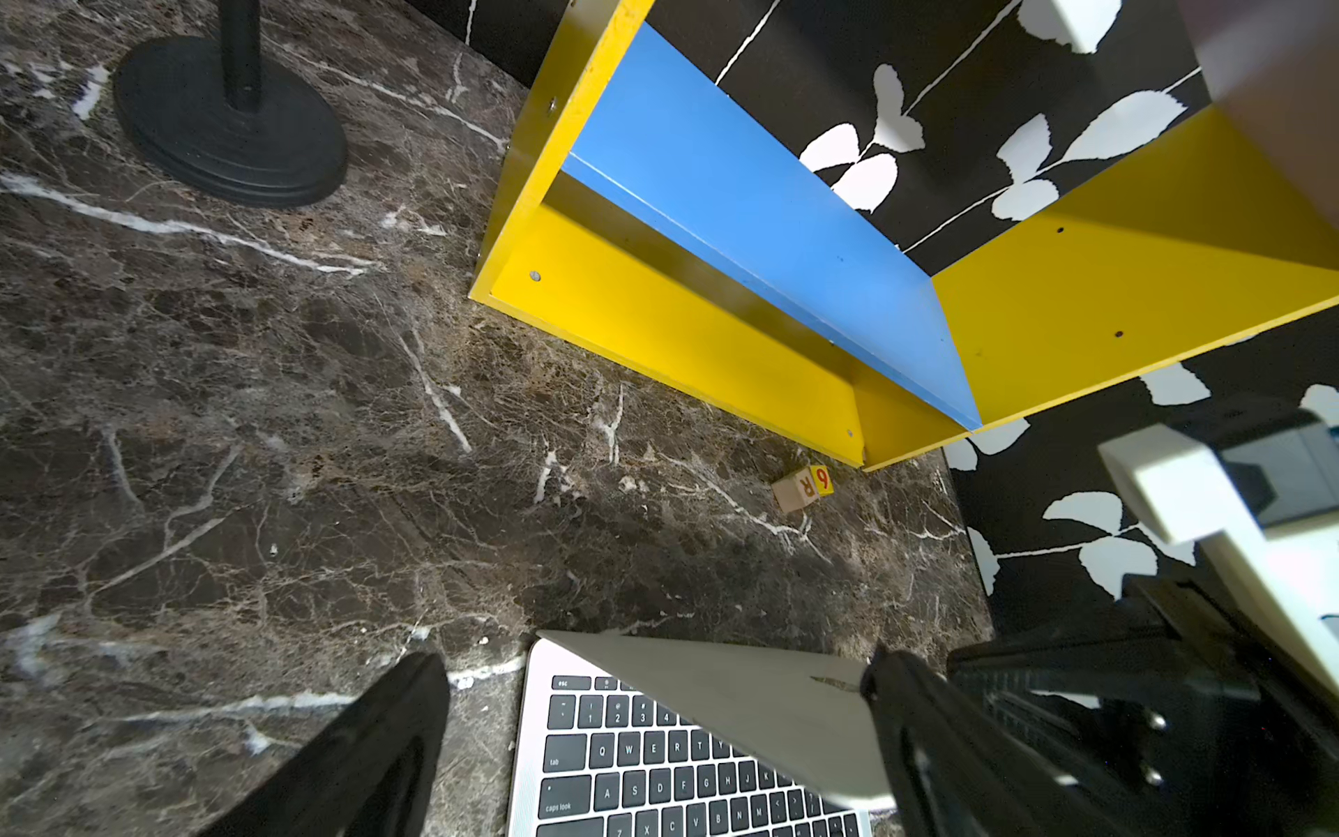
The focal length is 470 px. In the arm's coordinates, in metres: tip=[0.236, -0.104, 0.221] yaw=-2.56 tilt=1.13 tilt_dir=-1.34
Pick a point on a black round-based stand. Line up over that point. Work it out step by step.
Black round-based stand: at (225, 120)
Spot straight below the gripper: (413, 695)
Offset right in the picture ≈ -0.177 m
Offset up in the picture ≈ 0.271 m
Picture right, in the arm's axes = (cos(yaw), sin(yaw)) = (cos(-2.56), sin(-2.56)) = (-0.836, -0.549)
Picture up, in the arm's axes = (-sin(yaw), cos(yaw)) = (0.549, -0.836)
Move = offset right × picture right + offset up × picture up = -0.177 × (-0.836, -0.549) + 0.271 × (0.549, -0.836) = (0.297, -0.129) m
Target = tip + move = (0.236, -0.104) + (0.297, -0.129) = (0.533, -0.233) m
Length of the move = √(0.297² + (-0.129)²) = 0.324 m
Already lined up (within 0.02 m)? 0.324 ≥ 0.02, so no
